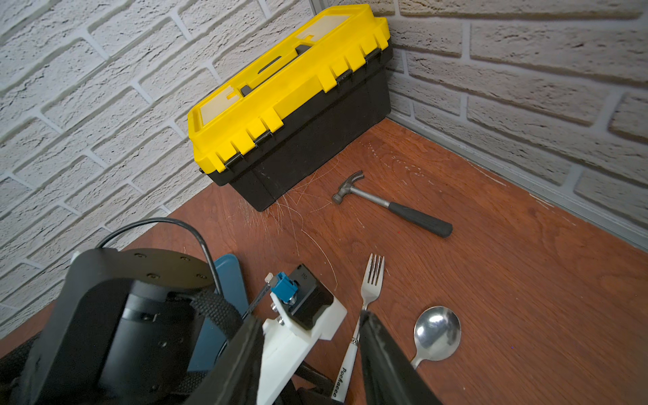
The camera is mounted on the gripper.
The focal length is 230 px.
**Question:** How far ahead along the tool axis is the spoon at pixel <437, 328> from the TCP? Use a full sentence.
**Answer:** The forward offset of the spoon at pixel <437, 328> from the gripper's fingertips along the gripper's pointing direction is 8.9 cm.

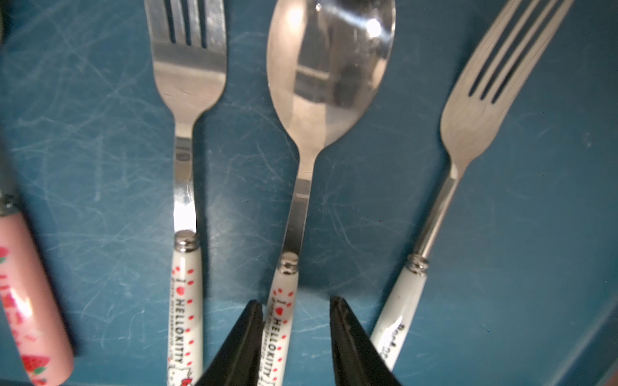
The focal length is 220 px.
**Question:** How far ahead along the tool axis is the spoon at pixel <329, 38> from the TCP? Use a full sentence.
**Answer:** The forward offset of the spoon at pixel <329, 38> from the gripper's fingertips along the gripper's pointing direction is 2.2 cm.

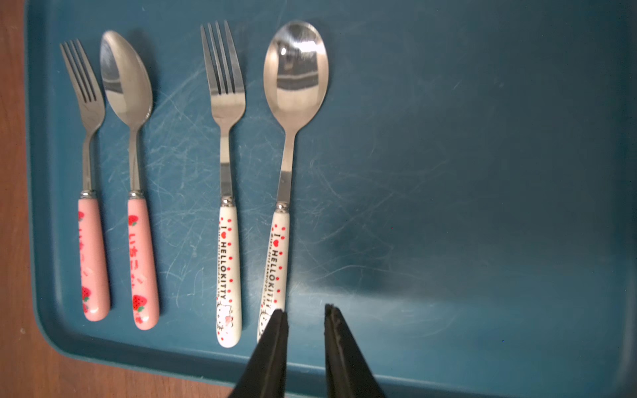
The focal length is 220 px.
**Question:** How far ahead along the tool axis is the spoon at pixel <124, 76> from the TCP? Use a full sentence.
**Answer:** The forward offset of the spoon at pixel <124, 76> from the gripper's fingertips along the gripper's pointing direction is 9.9 cm.

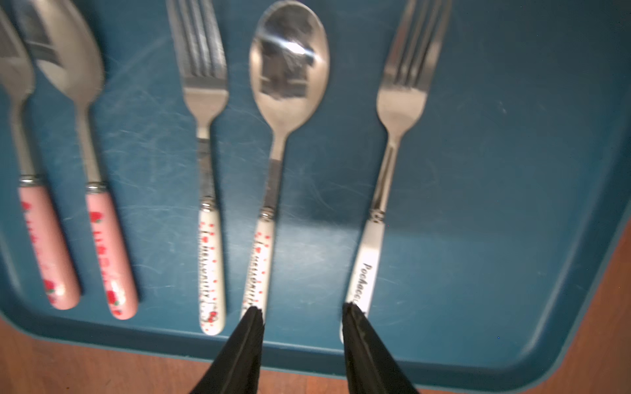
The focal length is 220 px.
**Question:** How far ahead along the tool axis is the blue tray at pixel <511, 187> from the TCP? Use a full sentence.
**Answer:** The forward offset of the blue tray at pixel <511, 187> from the gripper's fingertips along the gripper's pointing direction is 5.3 cm.

